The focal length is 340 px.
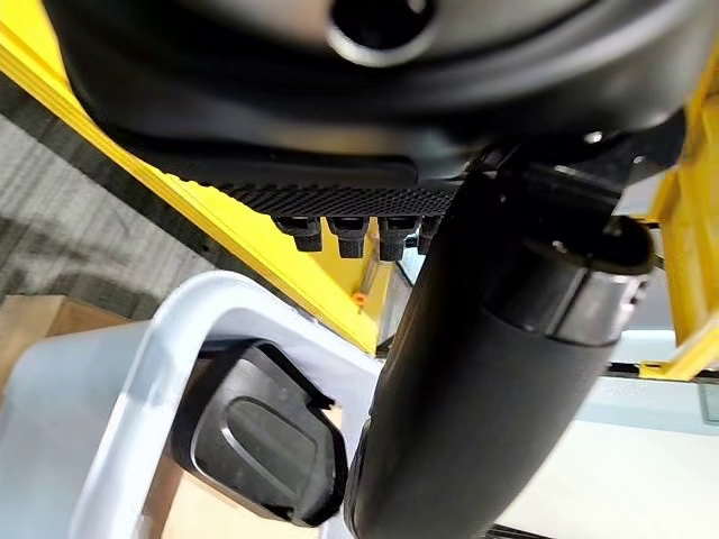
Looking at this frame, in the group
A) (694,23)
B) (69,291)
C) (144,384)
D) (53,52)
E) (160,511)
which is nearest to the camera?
(694,23)

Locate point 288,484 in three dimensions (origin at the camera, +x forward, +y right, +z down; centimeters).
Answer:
(39.7, -10.3, 23.4)

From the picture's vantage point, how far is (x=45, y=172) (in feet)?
1.644

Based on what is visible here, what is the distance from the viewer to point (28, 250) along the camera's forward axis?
1.586 ft

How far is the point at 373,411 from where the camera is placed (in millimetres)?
91

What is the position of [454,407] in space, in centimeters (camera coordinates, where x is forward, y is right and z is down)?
(6.7, 1.6, 2.4)

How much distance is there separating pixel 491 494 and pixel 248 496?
0.370 meters

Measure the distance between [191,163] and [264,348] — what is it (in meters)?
0.328

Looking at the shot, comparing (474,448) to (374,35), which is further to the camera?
(474,448)

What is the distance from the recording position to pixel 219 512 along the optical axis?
36.3 centimetres

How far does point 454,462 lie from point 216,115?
0.264 feet

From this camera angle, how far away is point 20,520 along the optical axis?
0.755 ft

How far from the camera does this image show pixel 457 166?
6.3cm

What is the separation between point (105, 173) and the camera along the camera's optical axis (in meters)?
0.578

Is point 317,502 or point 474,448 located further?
point 317,502

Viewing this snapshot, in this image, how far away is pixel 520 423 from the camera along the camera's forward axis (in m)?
0.065

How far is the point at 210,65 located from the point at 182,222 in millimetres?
772

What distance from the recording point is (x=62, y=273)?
0.521 metres

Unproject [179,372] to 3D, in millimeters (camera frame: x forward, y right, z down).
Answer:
(225, -131, 58)

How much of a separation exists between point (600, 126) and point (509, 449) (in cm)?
6.1

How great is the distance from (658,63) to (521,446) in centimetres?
6.7

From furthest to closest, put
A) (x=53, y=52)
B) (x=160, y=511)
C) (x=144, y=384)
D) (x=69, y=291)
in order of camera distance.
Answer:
(x=69, y=291), (x=53, y=52), (x=160, y=511), (x=144, y=384)

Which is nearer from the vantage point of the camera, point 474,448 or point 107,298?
point 474,448
